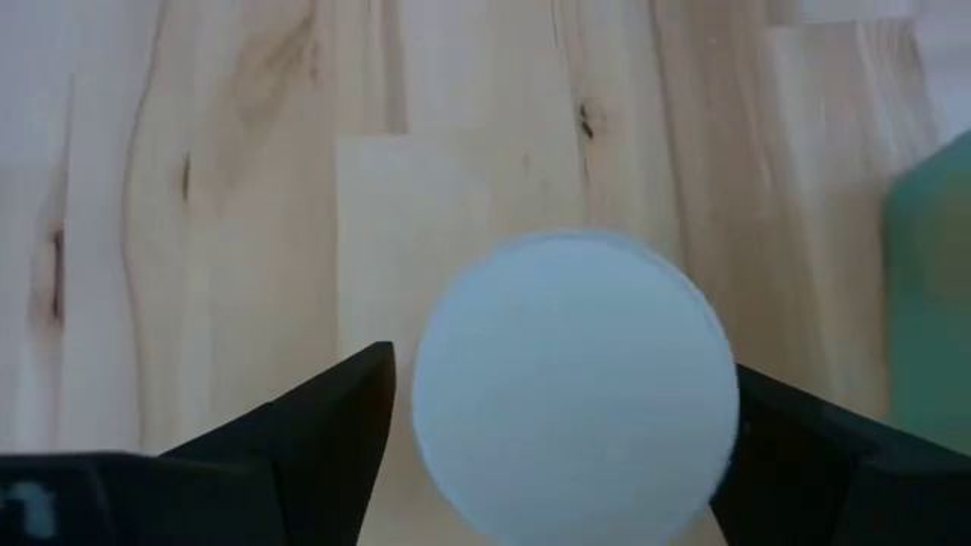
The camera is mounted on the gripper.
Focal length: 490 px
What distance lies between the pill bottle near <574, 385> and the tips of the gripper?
4.7 cm.
